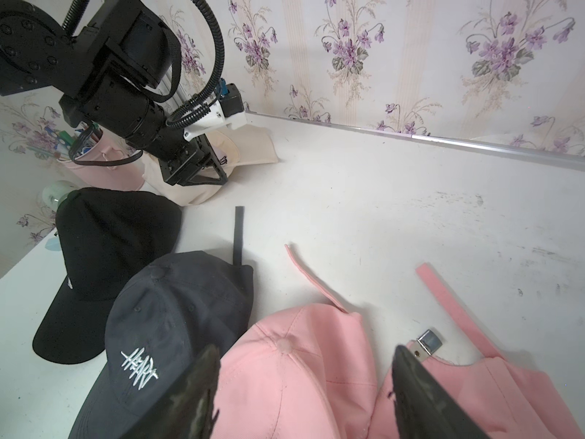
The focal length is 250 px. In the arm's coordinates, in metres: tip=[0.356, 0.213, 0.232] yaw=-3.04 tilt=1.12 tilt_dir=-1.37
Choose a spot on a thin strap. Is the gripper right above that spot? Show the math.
Thin strap: pixel (440, 291)
Going straight down, the gripper lands at: (339, 394)
Gap right in the image ≈ 0.133 m
Gap up in the image ≈ 0.100 m
Image right, in the arm's axes = (cos(yaw), sin(yaw)) = (cos(-3.04), sin(-3.04)) = (-0.995, -0.101)
Image up, in the arm's axes = (-sin(yaw), cos(yaw)) = (0.101, -0.995)
Move = gap right · image right + gap up · image up = 0.133 · (-0.995, -0.101) + 0.100 · (0.101, -0.995) = (-0.122, -0.113) m
New position = tip + move = (0.356, 0.213) + (-0.122, -0.113) = (0.234, 0.100) m
Distance to move = √((-0.122)² + (-0.113)²) = 0.166 m
Lined up (within 0.02 m)? 0.166 ≥ 0.02, so no
